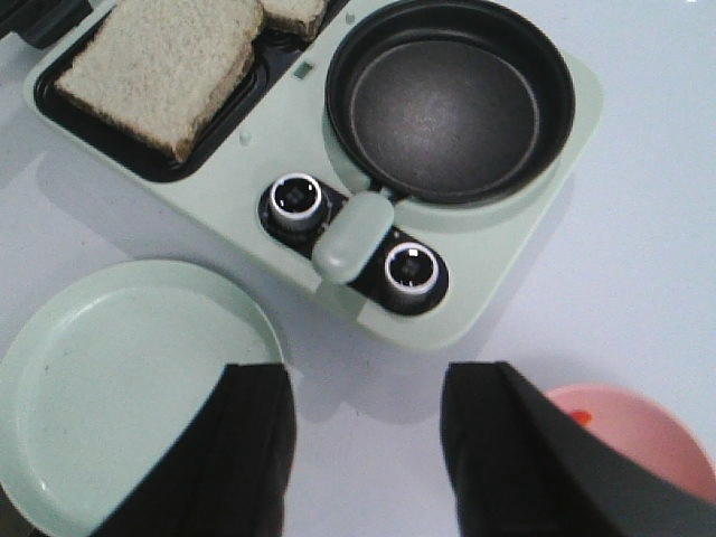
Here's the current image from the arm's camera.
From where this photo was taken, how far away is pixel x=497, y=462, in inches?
3.2 inches
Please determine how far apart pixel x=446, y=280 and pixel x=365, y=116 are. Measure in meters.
0.131 meters
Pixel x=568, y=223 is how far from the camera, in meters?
0.431 meters
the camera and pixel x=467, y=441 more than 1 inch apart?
yep
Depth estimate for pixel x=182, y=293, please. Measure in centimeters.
39.4 centimeters
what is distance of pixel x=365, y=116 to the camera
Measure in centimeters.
38.9 centimeters
